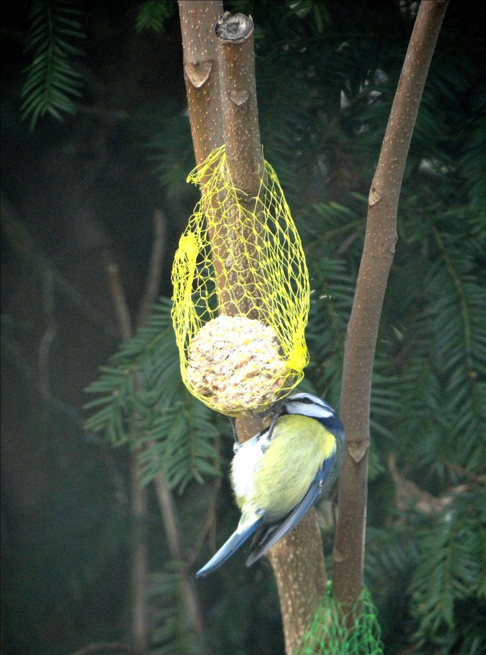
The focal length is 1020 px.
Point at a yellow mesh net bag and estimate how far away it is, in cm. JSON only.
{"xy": [238, 293], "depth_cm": 53.0}
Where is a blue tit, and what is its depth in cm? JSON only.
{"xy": [282, 474], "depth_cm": 57.7}
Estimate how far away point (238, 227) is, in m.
0.517
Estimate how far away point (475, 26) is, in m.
0.604
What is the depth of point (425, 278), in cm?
61.9
